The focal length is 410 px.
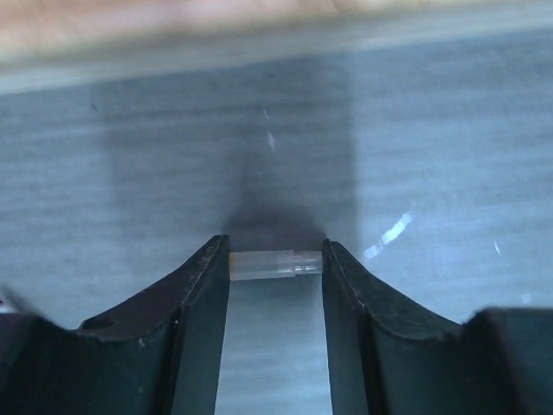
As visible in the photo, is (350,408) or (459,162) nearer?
(350,408)

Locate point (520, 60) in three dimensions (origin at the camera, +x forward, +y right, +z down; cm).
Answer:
(13.9, 8.4, -5.0)

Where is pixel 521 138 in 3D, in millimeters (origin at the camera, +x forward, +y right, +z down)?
(144, 87, -24)

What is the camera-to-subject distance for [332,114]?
0.466ft

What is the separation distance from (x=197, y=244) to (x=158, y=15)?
0.08 meters

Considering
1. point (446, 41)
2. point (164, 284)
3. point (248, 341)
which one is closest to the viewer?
point (164, 284)

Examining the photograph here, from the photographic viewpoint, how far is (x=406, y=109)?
0.14m

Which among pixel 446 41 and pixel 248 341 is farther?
pixel 248 341

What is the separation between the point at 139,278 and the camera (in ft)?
0.51

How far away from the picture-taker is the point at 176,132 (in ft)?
0.47

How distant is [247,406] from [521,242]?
12.3 centimetres

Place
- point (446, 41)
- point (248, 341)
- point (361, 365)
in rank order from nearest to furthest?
point (361, 365) → point (446, 41) → point (248, 341)

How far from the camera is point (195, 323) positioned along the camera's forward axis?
0.288 feet

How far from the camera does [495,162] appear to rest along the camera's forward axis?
146mm

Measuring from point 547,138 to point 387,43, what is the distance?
2.62 inches

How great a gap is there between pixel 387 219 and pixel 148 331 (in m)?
0.10

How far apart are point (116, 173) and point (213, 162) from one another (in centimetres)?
3.5

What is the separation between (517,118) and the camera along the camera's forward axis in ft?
0.47

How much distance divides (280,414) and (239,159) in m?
0.10

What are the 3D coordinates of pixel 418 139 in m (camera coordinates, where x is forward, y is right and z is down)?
(0.144, 0.050, -0.024)

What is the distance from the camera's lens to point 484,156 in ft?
0.48

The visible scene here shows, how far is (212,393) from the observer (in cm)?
11.4
